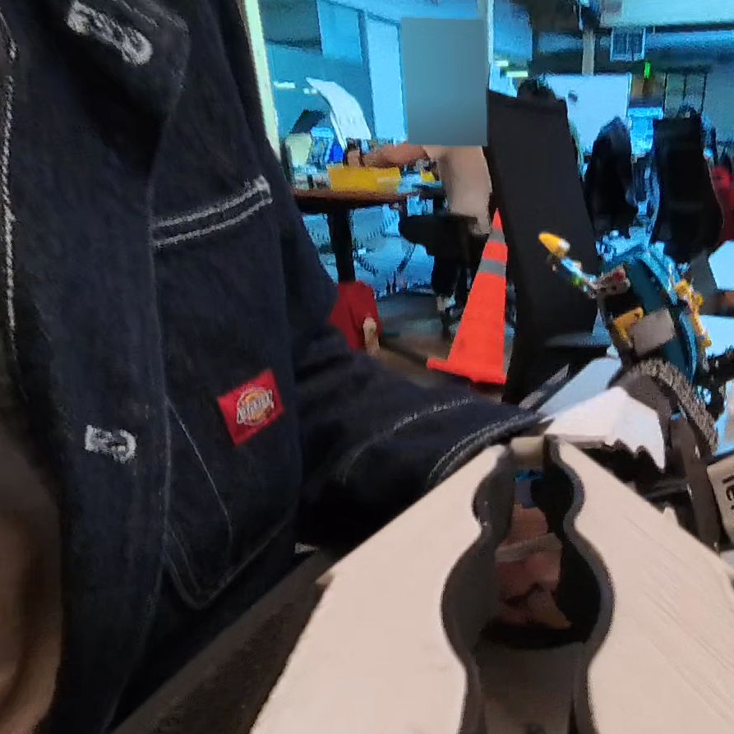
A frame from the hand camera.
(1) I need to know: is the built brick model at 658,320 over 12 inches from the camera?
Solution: Yes.
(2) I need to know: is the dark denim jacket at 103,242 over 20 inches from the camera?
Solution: No.
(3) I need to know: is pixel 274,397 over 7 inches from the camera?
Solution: Yes.
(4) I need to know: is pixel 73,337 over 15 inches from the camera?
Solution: No.
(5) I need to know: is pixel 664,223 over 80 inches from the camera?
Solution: Yes.
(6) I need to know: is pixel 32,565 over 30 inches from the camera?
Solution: No.
